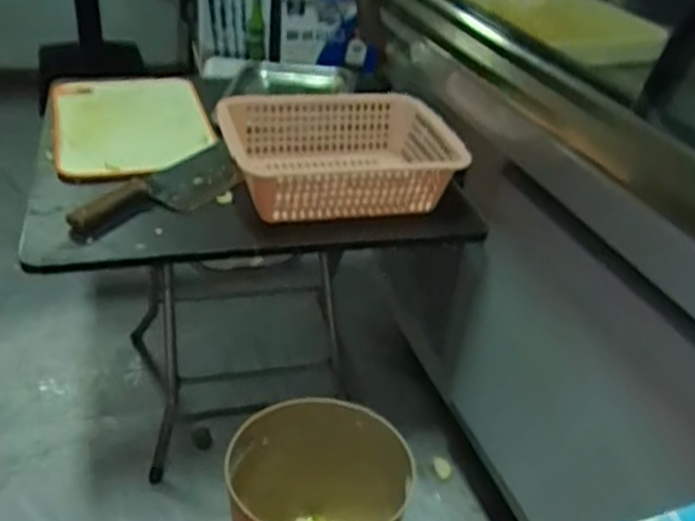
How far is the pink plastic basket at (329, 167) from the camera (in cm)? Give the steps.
Edge pixels: (232, 159), (471, 156)
Real size ≈ 32.1 cm
Size in the image = √((471 − 232)² + (159 − 156)²) = 239 px
Focal length ≈ 730 px
Distance from the camera = focal length × real size ÷ size in the image = 730 × 32.1 ÷ 239 = 98.0 cm
